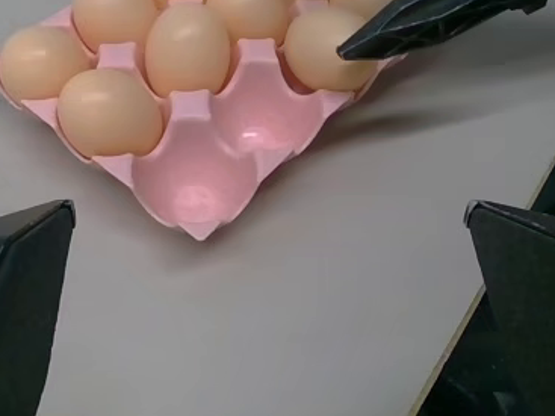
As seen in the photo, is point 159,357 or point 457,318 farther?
point 457,318

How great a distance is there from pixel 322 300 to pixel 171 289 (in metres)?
0.060

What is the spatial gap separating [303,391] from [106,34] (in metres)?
0.176

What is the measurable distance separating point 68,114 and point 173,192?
0.054 metres

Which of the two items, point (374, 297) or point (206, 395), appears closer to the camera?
point (206, 395)

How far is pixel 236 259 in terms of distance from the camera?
245mm

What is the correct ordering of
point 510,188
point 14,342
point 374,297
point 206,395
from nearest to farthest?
point 14,342 → point 206,395 → point 374,297 → point 510,188

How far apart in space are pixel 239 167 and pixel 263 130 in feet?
0.119

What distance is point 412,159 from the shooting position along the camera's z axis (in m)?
0.295

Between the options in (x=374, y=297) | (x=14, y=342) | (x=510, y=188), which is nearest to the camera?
(x=14, y=342)

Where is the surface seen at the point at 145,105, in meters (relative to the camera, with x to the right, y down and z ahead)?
(-0.054, -0.042, 0.238)

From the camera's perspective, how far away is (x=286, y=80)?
0.910ft

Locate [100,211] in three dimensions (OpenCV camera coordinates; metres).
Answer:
(-0.075, 0.001, 0.247)

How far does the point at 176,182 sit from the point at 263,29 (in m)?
0.085

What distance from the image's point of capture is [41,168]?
0.254 metres

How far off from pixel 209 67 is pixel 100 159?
0.213 feet

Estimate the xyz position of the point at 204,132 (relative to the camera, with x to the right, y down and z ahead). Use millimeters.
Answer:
(-30, -31, 245)

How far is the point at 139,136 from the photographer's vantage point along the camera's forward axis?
234 millimetres

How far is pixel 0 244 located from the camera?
73mm

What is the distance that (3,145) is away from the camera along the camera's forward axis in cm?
25.8

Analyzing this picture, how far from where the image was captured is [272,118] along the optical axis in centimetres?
27.5

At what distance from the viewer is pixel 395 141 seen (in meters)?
0.301
